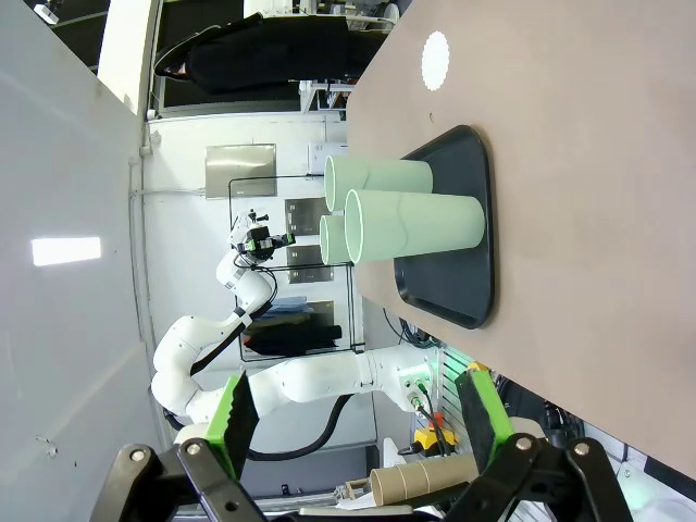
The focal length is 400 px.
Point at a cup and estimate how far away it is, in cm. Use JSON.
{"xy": [346, 173], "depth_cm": 55.2}
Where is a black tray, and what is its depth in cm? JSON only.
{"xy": [450, 285], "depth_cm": 56.5}
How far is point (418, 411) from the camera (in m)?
0.937
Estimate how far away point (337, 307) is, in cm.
444.6
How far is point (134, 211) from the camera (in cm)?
372.3
